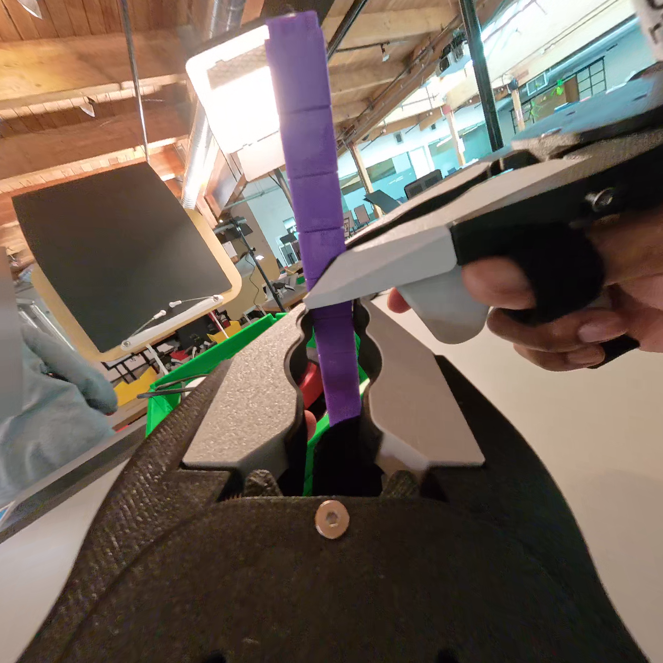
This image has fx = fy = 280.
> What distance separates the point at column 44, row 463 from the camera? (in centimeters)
Roughly 83.3 centimeters.
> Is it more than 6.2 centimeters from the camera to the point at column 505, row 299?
yes
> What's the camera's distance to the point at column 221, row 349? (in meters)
About 0.451 meters.
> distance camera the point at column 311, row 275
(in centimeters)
Looks like 12.2 centimeters.
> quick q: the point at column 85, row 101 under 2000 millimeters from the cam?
no
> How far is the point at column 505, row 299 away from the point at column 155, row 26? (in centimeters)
Somewhere around 430.9 centimeters.
